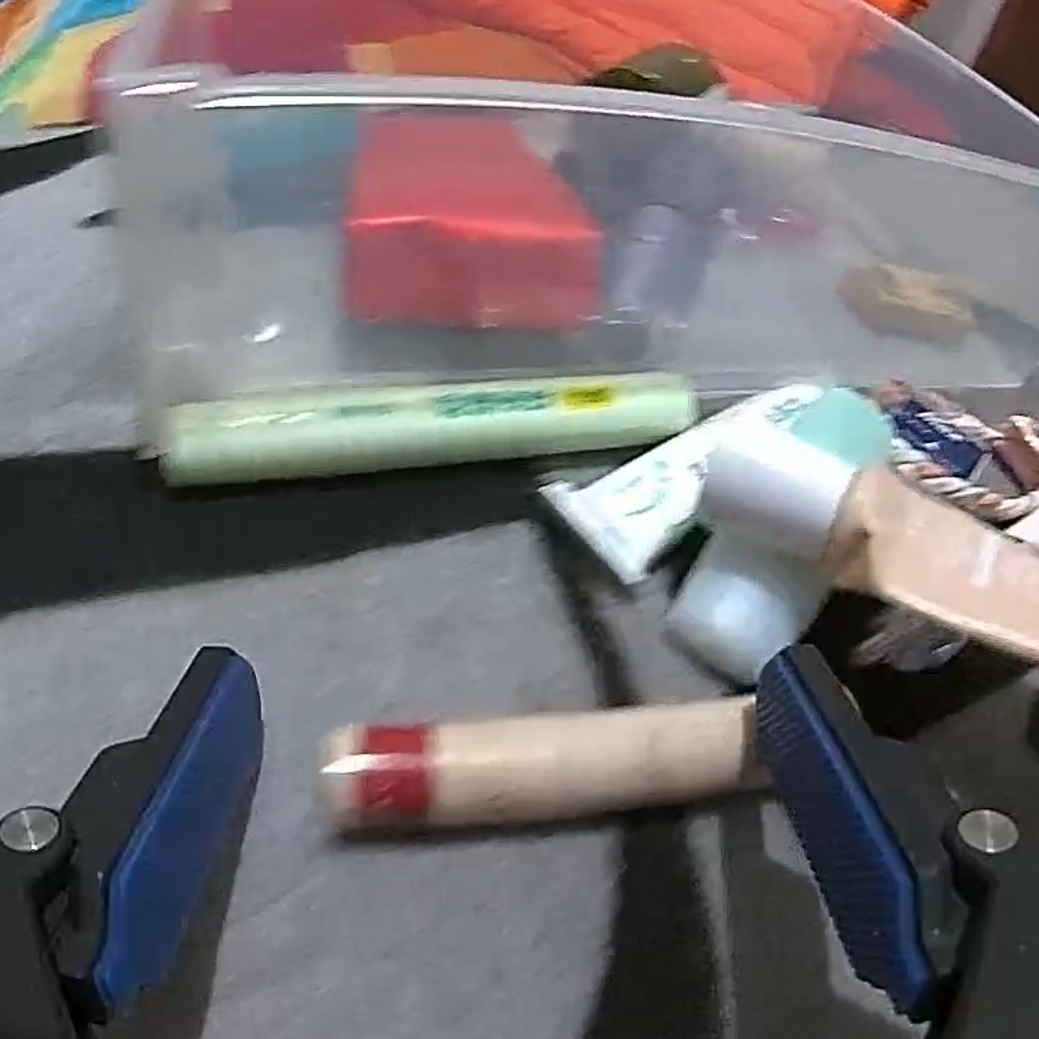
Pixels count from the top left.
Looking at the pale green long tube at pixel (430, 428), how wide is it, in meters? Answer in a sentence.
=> Measured across, the pale green long tube at pixel (430, 428) comes to 0.016 meters.
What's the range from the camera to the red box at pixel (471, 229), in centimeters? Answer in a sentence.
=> In camera coordinates, the red box at pixel (471, 229) has a depth of 14.5 centimeters.
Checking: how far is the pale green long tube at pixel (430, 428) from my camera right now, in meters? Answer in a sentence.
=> Measured from the camera, the pale green long tube at pixel (430, 428) is 0.160 meters away.
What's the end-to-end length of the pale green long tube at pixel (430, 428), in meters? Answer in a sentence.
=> The longest side of the pale green long tube at pixel (430, 428) is approximately 0.109 meters.
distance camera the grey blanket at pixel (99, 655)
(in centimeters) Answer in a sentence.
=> The estimated depth of the grey blanket at pixel (99, 655) from the camera is 12.5 centimeters.
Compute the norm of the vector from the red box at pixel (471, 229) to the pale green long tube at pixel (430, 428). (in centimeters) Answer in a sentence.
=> The distance of the red box at pixel (471, 229) from the pale green long tube at pixel (430, 428) is about 3.9 centimeters.
